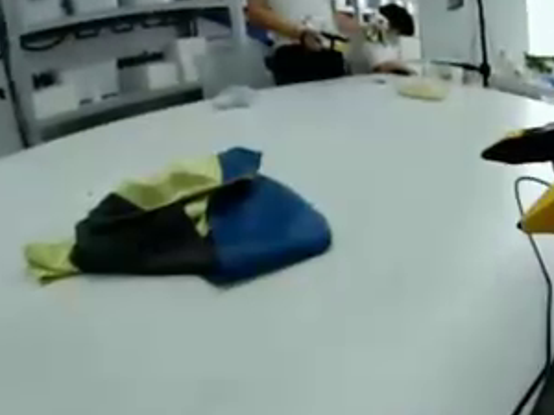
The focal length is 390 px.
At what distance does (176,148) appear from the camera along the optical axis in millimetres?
753

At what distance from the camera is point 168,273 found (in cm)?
34.5

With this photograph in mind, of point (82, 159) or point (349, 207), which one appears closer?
point (349, 207)

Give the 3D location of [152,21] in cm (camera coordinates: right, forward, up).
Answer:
(-89.1, 276.5, 151.1)

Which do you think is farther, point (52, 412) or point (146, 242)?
point (146, 242)

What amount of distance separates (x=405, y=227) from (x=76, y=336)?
345mm

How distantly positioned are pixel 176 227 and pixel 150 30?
2916mm

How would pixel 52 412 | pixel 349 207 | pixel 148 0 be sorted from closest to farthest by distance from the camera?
pixel 52 412 < pixel 349 207 < pixel 148 0

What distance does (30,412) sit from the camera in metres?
0.192

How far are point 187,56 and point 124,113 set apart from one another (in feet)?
2.034

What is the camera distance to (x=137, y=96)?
227.2 cm

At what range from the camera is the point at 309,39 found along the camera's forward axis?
1.542 meters

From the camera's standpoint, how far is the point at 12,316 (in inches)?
11.11

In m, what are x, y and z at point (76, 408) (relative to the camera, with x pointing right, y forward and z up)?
(-0.122, 0.201, -0.128)

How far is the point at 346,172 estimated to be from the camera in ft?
1.896

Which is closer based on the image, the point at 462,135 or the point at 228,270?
the point at 228,270

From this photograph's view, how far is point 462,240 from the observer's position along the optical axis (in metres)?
0.390

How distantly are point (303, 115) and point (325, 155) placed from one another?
349 millimetres

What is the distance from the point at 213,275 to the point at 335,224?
6.14 inches

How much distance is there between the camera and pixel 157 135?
0.873 metres

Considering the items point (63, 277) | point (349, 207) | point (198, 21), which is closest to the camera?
point (63, 277)

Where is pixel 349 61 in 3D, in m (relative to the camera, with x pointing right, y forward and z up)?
(0.420, 1.984, 0.773)

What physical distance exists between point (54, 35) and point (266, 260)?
2737 mm
